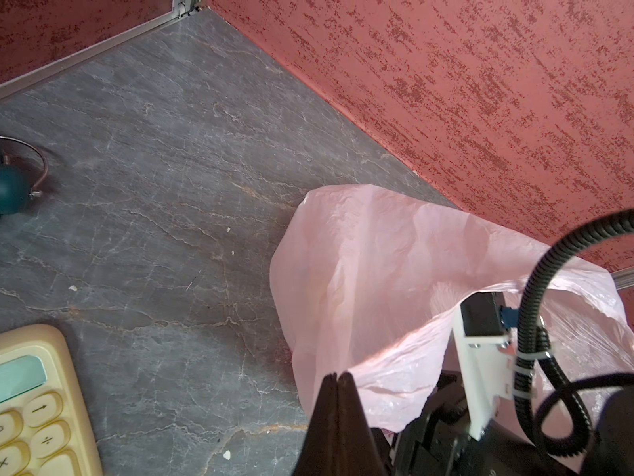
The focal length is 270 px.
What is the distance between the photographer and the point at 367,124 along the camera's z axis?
597mm

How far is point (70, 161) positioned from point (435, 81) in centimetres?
55.8

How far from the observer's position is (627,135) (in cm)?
45.2

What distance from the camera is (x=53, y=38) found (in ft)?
1.190

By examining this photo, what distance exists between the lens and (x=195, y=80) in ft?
1.363

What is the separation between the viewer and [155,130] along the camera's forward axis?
34.8 centimetres

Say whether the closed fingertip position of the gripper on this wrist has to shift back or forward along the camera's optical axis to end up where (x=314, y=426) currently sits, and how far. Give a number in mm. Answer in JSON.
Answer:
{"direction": "back", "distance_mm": 22}

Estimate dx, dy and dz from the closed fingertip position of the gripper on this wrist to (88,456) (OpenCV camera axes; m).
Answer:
(-0.161, 0.089, 0.101)

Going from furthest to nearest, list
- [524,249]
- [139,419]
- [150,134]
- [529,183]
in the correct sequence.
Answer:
[529,183], [150,134], [139,419], [524,249]

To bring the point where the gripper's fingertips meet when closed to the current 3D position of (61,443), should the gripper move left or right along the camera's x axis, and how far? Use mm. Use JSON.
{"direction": "left", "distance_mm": 173}

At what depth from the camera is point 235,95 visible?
44.4 centimetres

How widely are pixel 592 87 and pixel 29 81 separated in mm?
831

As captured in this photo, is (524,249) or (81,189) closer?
(524,249)

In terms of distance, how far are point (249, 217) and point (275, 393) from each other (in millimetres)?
195

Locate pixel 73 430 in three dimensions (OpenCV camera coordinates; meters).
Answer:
(-0.167, 0.124, 0.198)

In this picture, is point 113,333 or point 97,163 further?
point 97,163

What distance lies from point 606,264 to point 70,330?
108.5 cm

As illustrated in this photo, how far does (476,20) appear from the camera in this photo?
413 millimetres

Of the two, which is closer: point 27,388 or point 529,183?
point 27,388

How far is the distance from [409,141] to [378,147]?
7.8cm

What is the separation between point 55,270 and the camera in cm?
24.6

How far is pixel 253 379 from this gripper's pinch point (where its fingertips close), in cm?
21.2

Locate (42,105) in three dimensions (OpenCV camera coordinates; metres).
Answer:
(-0.284, -0.129, 0.300)

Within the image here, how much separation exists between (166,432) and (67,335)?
0.356ft

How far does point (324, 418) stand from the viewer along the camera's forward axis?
0.073 meters

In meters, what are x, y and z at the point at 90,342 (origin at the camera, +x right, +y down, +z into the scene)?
(-0.185, 0.081, 0.235)

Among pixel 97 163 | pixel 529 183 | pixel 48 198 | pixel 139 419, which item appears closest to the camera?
pixel 139 419
